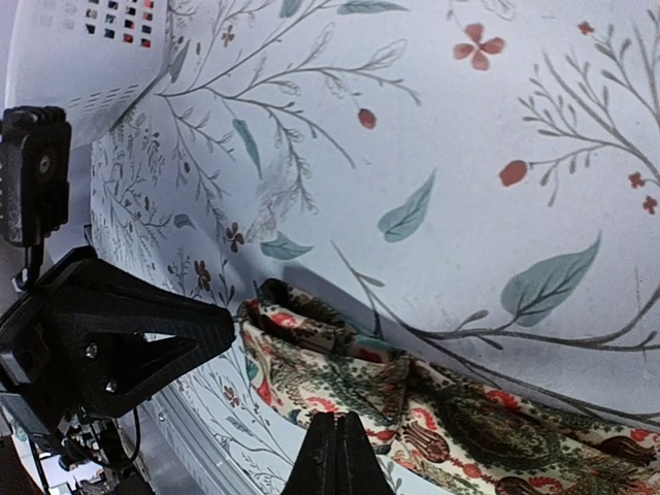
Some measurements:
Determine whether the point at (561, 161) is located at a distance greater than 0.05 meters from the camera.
yes
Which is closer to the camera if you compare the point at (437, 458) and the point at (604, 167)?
the point at (604, 167)
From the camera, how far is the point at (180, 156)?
0.197 meters
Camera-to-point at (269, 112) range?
0.138 meters
